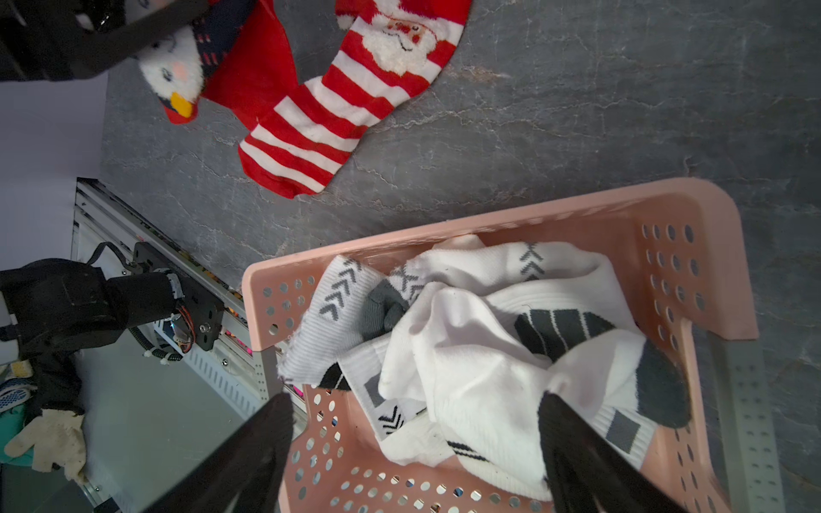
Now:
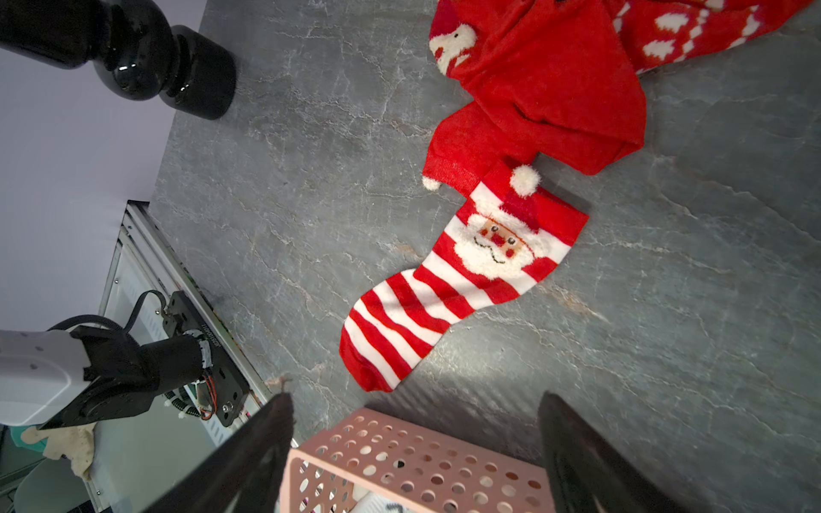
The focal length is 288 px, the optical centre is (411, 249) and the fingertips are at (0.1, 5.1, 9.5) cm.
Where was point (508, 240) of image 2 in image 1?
[412, 28]
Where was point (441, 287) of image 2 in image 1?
[354, 94]
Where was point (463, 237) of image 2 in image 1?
[370, 29]
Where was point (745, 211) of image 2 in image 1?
out of view
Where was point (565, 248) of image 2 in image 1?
[460, 28]
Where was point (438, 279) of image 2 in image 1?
[350, 83]
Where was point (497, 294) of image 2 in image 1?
[411, 88]
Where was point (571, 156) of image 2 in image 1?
out of view
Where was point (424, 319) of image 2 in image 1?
[341, 130]
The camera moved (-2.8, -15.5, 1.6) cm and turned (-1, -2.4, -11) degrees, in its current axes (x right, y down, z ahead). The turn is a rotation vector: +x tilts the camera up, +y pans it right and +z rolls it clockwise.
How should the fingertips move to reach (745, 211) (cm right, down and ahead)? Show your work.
Match in image 1: out of view, so can't triangulate
Estimated depth ≈ 16.7 cm
Right of the camera ≈ 19.4 cm
Down from the camera ≈ -2.0 cm
From the fingertips = (right, down, depth) − fingertips = (19.4, -2.0, 16.7) − (0.1, 5.1, 9.5) = (19.3, -7.1, 7.2) cm
Between the fingers? no
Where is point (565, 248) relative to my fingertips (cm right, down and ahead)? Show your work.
Match in image 1: (460, 28)
Lens distortion: small
With the camera's turn undone = (460, 28) rotated by (1, 2.4, 11) degrees = (516, 32)
Shift in y = 32 − 248 = -216 px
Pixels from centre = 32 − 249 = -217 px
Depth = (focal length × move down − pixels from centre × move ahead) / shift = (288 × (-15.5) − (-217) × 1.6) / (-216) = (-4464 − (-347.2)) / (-216) = -4116.8 / (-216) = 19.1 cm
Right of the camera = (x − centre x) × depth / focal length = (565 − 411) × 19.1 / 288 = 10.2 cm
Down from the camera = (y − centre y) × depth / focal length = (248 − 249) × 19.1 / 288 = -0.1 cm
From the fingertips = (right, down, depth) − fingertips = (10.2, -0.1, 19.1) − (0.1, 5.1, 9.5) = (10.1, -5.2, 9.6) cm
Between the fingers? no
